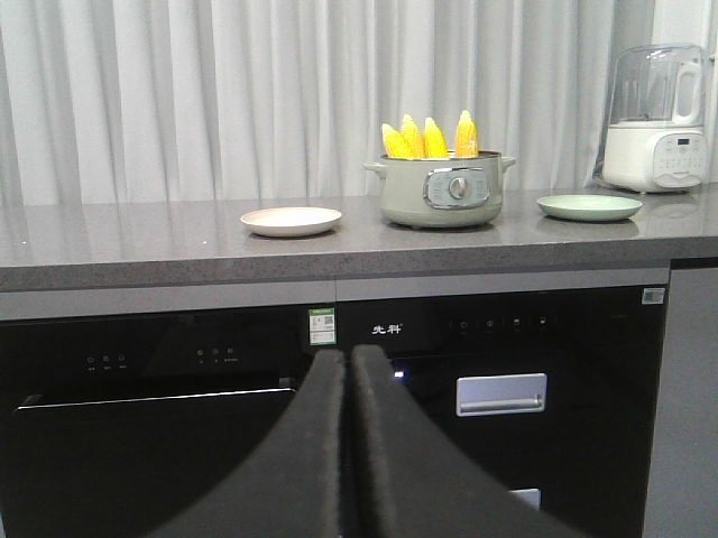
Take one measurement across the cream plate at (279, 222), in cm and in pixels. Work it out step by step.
True span ≈ 17.0 cm
Edges: (242, 222), (336, 222)
Span in pixels = 336 − 242 = 94 px
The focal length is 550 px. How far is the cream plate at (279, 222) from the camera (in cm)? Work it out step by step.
Depth = focal length × true span / span in pixels = 550 × 17.0 / 94 = 99.5 cm
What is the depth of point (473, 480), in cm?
7.0
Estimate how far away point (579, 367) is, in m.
0.992
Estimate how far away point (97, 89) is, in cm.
139.8
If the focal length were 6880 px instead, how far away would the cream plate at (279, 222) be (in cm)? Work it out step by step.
Depth = focal length × true span / span in pixels = 6880 × 17.0 / 94 = 1244.3 cm
